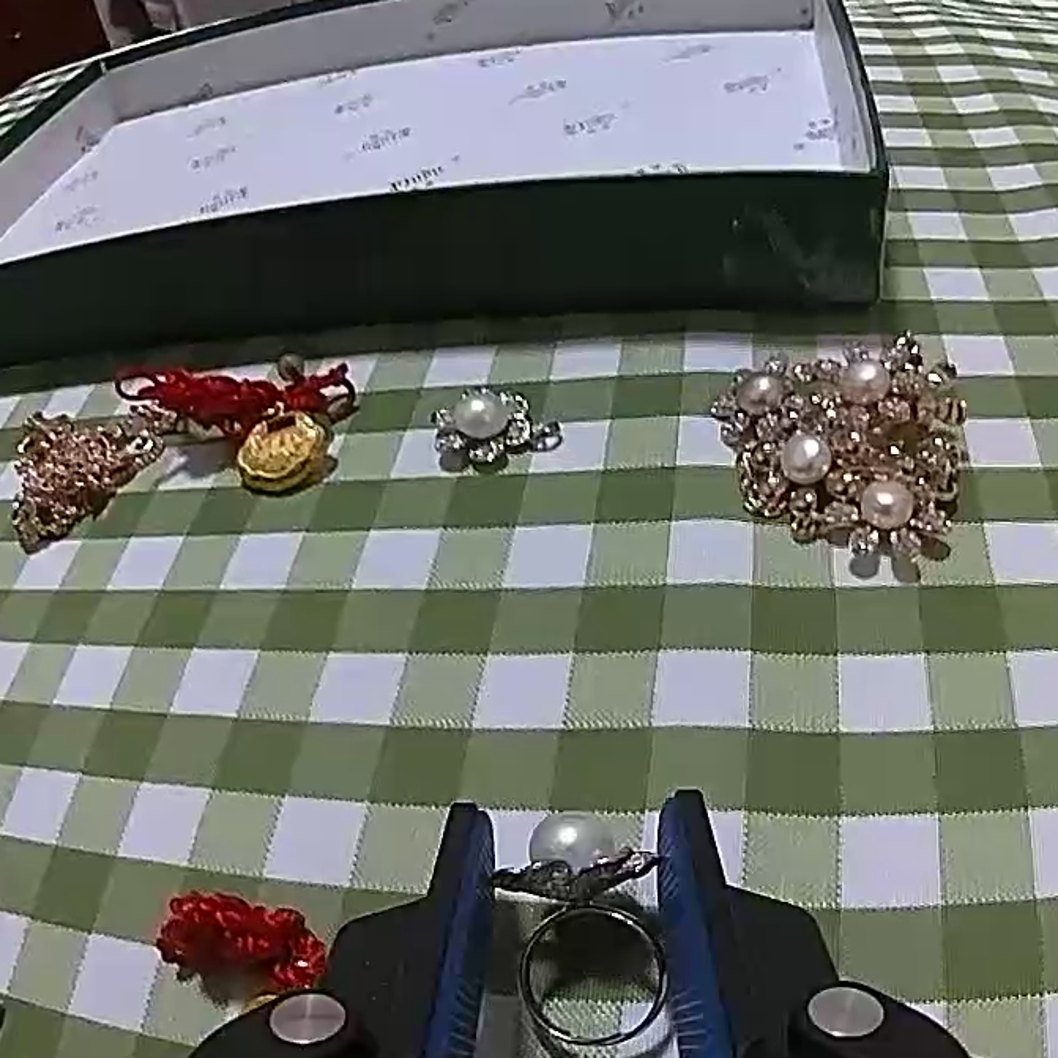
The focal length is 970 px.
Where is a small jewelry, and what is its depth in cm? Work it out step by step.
Position in the image: (481, 429)
Endpoints: (437, 447), (528, 413)
Size in pixels = √((528 - 437)² + (447 - 413)²) = 97 px
Real size ≈ 2.0 cm
Depth = focal length × real size / size in pixels = 970 × 2.0 / 97 = 20.0 cm
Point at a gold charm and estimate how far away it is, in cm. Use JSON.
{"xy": [279, 458], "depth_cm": 19.4}
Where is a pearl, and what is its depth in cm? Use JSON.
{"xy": [568, 834], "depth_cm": 13.4}
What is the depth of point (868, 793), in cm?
13.6
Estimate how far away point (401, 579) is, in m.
0.176
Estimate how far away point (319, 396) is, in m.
0.205
